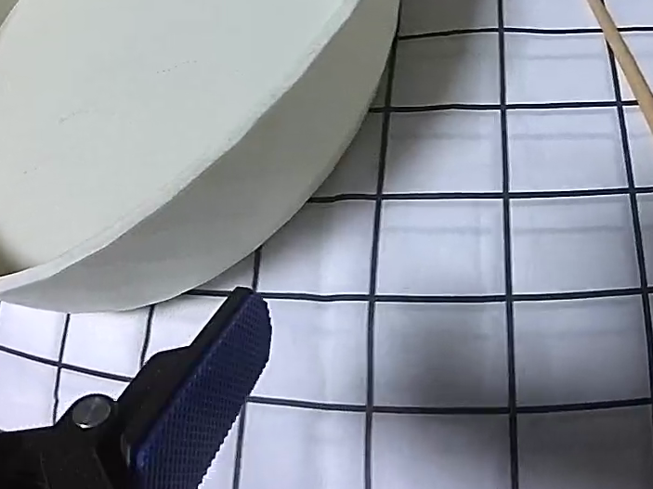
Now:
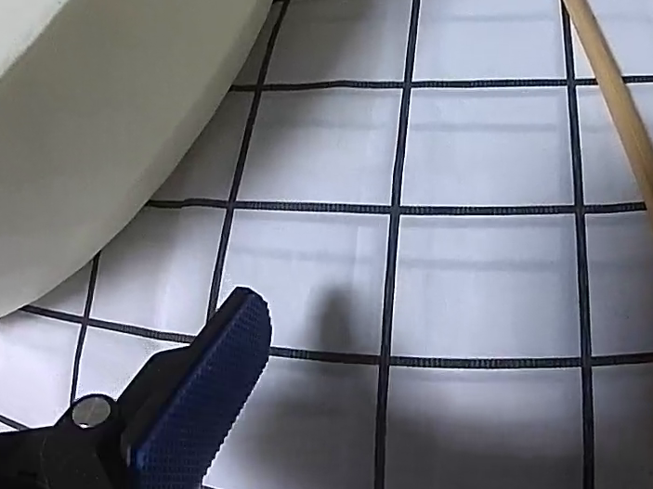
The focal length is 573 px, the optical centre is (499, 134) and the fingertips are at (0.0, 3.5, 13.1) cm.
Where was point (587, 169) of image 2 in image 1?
[635, 164]
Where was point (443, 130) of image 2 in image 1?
[532, 138]
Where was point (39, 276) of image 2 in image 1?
[203, 264]
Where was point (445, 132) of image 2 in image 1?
[534, 139]
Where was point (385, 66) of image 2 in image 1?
[484, 93]
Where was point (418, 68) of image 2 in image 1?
[509, 94]
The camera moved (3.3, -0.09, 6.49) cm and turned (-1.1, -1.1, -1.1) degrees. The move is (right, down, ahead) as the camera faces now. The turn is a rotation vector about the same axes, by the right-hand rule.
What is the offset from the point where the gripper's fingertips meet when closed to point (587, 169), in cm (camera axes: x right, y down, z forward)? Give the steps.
Match in image 1: (635, 164)
Lens distortion: small
Corrected for the turn = (635, 164) rotated by (1.1, 1.1, 1.1) degrees = (646, 156)
Shift in x = 646 − 587 = 59 px
Pixels from centre = 646 − 499 = 147 px
Depth = (focal length × move right − pixels from centre × move ahead) / shift = (573 × 3.3 − 147 × 6.49) / 59 = (1890.9 − 954.03) / 59 = 936.87 / 59 = 15.9 cm
Right of the camera = (x − centre x) × depth / focal length = (587 − 499) × 15.9 / 573 = 2.4 cm
Down from the camera = (y − centre y) × depth / focal length = (169 − 134) × 15.9 / 573 = 1.0 cm
Offset = (right, down, depth) − fingertips = (2.4, 1.0, 15.9) − (0.0, 3.5, 13.1) = (2.4, -2.5, 2.8) cm
Between the fingers? no
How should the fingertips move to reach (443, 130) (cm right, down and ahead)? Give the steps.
Match in image 1: (532, 138)
Lens distortion: small
Corrected for the turn = (532, 138) rotated by (1.1, 1.1, 1.1) degrees = (543, 128)
Shift in x = 543 − 443 = 100 px
Pixels from centre = 543 − 499 = 44 px
Depth = (focal length × move right − pixels from centre × move ahead) / shift = (573 × 3.3 − 44 × 6.49) / 100 = (1890.9 − 285.56) / 100 = 1605.34 / 100 = 16.1 cm
Right of the camera = (x − centre x) × depth / focal length = (443 − 499) × 16.1 / 573 = -1.6 cm
Down from the camera = (y − centre y) × depth / focal length = (130 − 134) × 16.1 / 573 = -0.1 cm
Offset = (right, down, depth) − fingertips = (-1.6, -0.1, 16.1) − (0.0, 3.5, 13.1) = (-1.6, -3.6, 3.0) cm
Between the fingers? no
